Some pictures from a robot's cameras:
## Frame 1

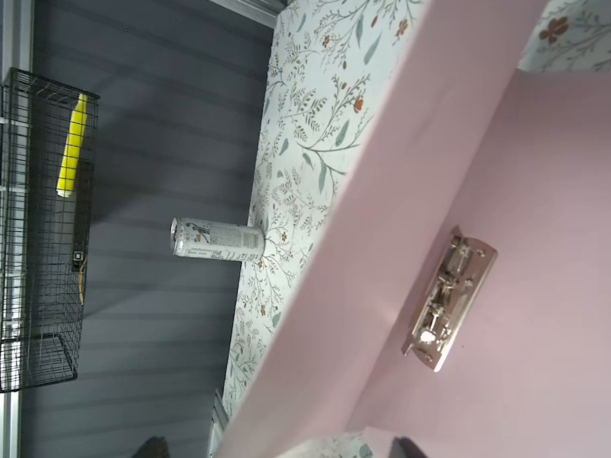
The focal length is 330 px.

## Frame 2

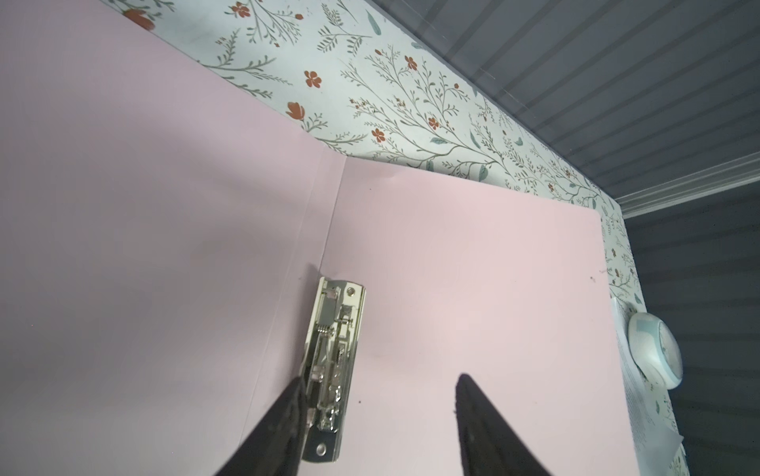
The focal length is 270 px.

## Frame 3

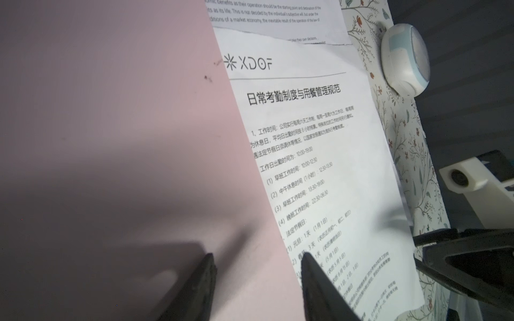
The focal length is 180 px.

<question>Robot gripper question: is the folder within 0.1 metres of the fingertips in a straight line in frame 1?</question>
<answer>no</answer>
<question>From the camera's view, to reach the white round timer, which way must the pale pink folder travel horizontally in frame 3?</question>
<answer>right</answer>
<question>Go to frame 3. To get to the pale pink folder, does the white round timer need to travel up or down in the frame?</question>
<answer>down</answer>
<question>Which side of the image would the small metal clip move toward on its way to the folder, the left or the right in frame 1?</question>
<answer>right</answer>
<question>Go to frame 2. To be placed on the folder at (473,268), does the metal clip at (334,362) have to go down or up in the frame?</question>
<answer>up</answer>
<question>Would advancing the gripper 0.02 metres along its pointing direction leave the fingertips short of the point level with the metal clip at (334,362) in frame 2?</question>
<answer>yes</answer>
